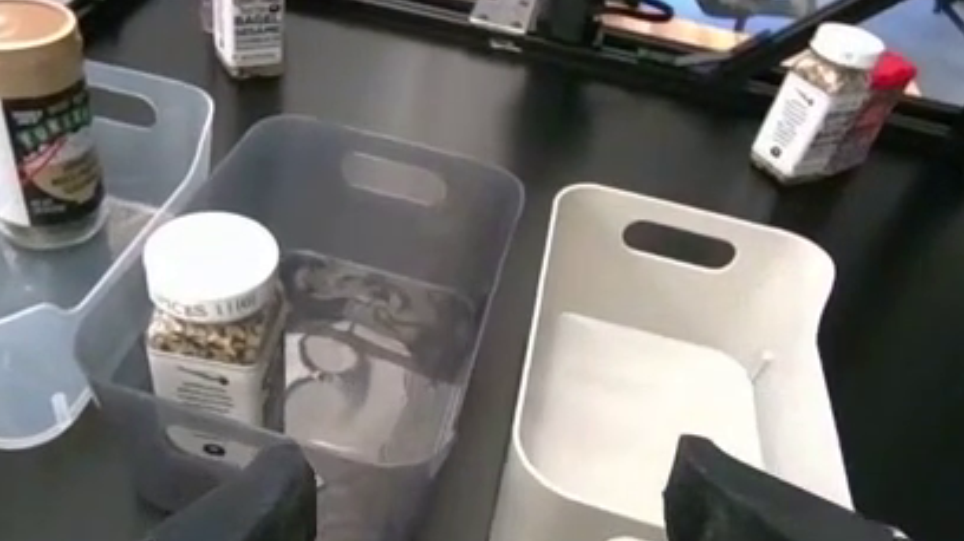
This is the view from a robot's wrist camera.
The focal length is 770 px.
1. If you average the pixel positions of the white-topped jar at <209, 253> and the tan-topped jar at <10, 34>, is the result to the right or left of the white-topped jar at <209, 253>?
Left
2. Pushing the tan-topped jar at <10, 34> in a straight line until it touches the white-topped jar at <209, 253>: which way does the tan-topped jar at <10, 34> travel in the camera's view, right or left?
Right
